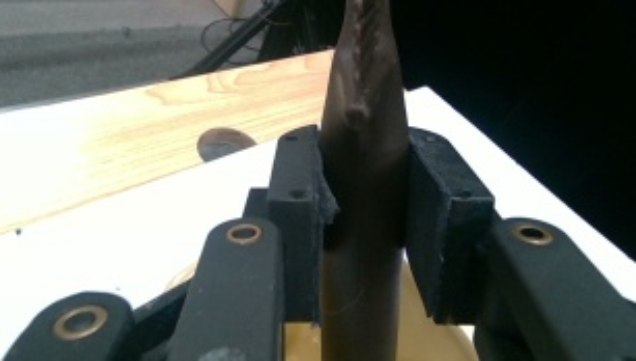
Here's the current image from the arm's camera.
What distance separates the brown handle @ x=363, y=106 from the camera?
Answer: Around 3.6 in
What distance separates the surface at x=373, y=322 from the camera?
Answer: Around 4.0 in
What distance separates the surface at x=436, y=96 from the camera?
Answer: Around 19.0 in
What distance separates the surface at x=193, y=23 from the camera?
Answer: Around 69.3 in
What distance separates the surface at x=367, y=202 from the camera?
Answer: Around 3.7 in
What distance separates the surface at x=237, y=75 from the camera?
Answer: Around 16.3 in
